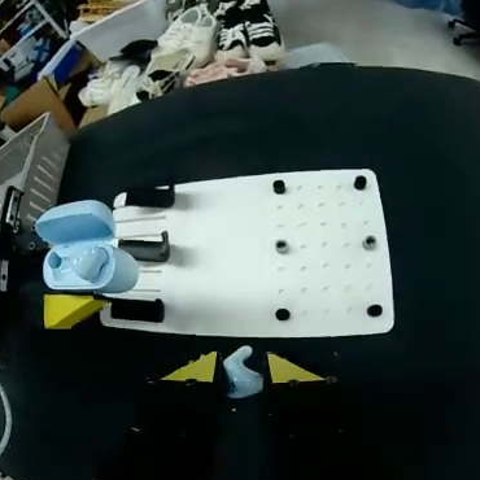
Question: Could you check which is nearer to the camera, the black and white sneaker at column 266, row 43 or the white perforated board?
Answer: the white perforated board

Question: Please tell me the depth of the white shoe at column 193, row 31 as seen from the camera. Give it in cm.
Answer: 67 centimetres

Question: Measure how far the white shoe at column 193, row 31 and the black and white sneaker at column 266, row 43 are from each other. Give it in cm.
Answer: 26 centimetres

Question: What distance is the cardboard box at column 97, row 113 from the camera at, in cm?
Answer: 77 centimetres

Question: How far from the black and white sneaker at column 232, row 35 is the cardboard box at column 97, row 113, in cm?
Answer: 52 centimetres

